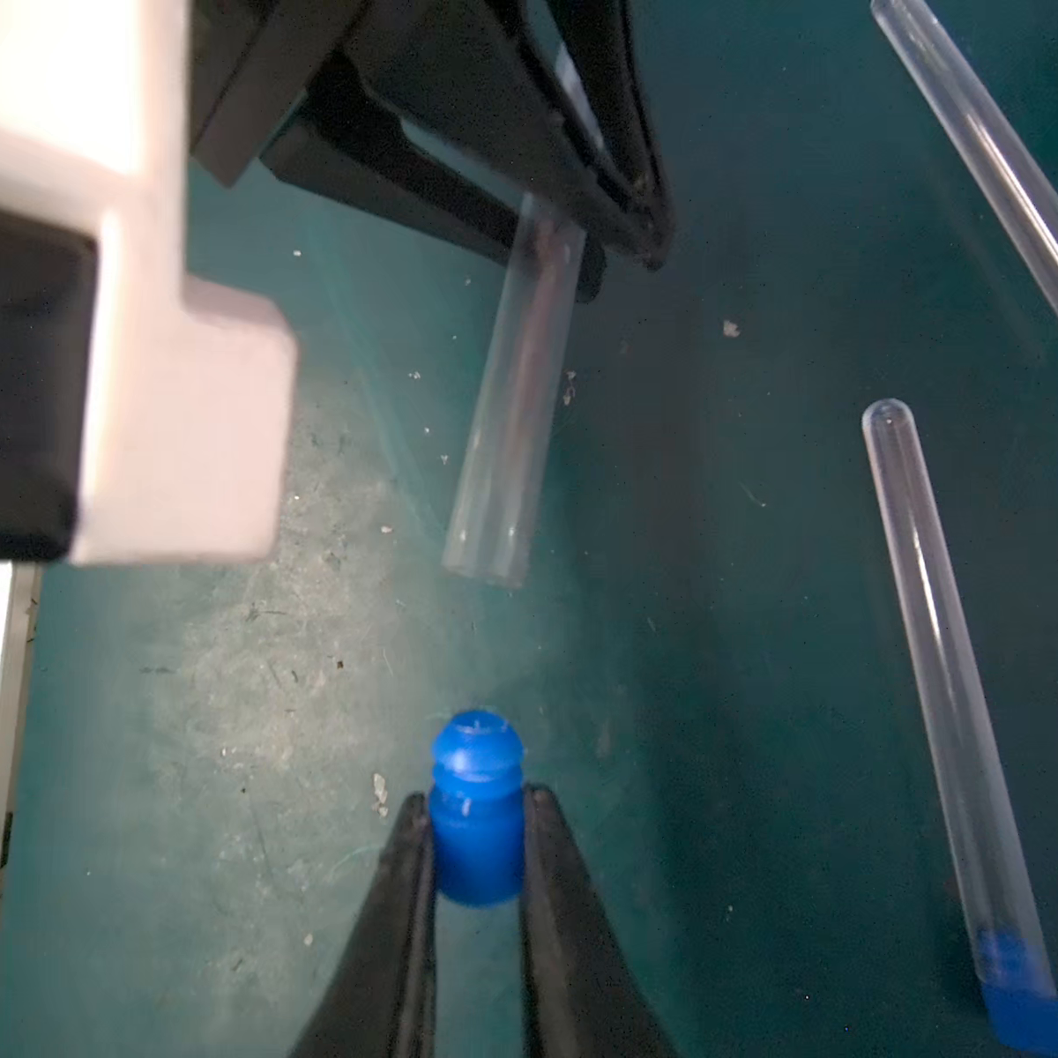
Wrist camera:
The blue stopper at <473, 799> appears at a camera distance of 0.087 metres.
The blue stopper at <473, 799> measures 0.014 metres across.
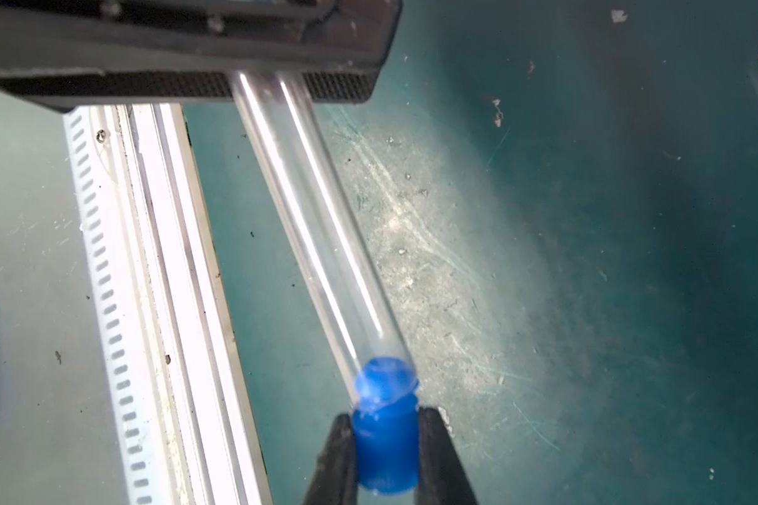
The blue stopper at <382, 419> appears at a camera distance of 0.084 metres.
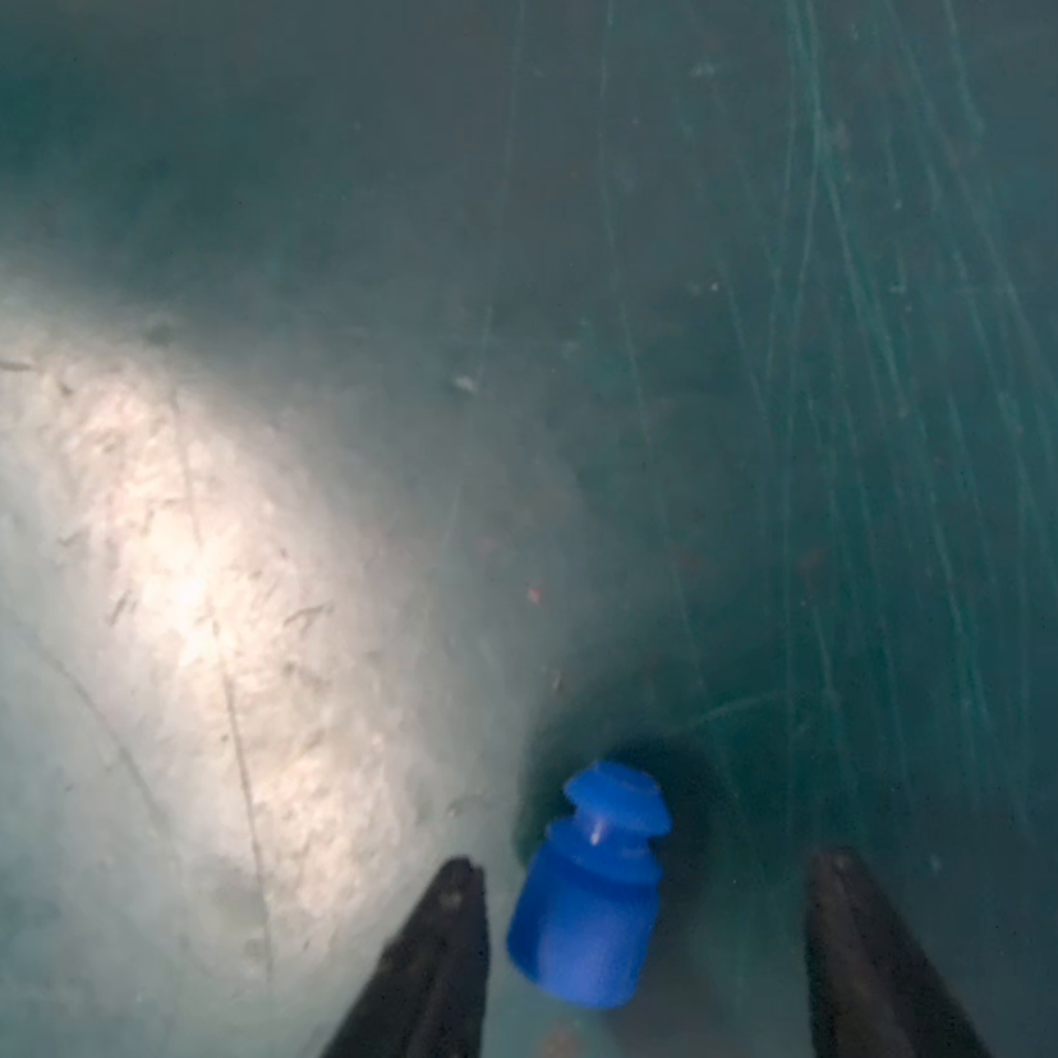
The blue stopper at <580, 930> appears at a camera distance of 0.095 metres.
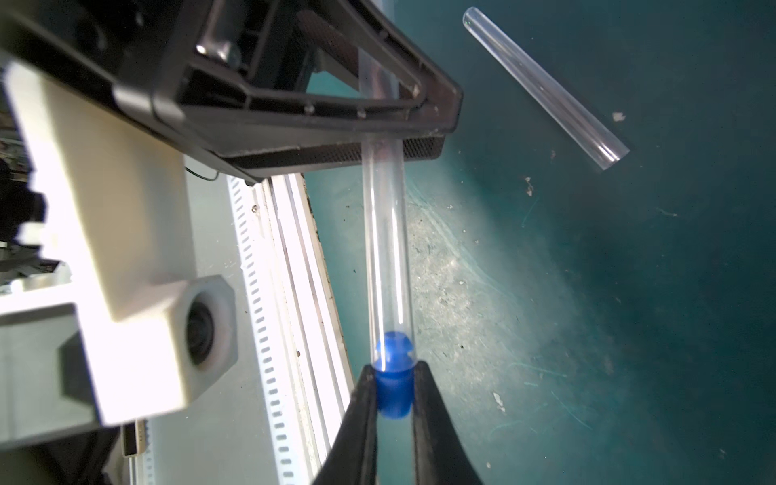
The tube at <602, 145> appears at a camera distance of 0.167 metres.
